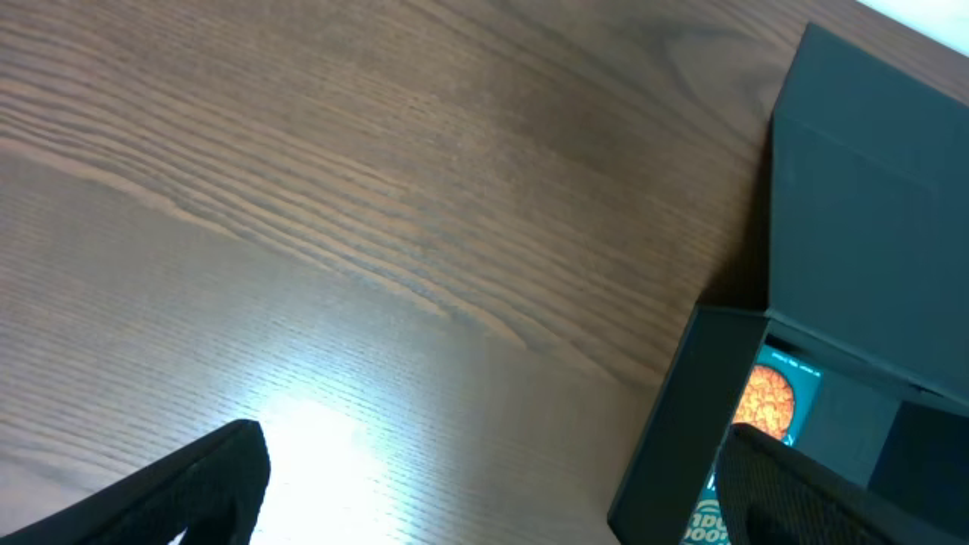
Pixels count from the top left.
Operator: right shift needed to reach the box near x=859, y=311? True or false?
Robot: true
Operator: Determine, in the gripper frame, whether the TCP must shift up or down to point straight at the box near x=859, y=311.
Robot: down
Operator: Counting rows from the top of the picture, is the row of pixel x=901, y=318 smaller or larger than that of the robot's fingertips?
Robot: smaller
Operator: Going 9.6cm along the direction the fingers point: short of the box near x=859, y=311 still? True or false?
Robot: true
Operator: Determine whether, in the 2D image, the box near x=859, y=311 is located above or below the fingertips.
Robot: above
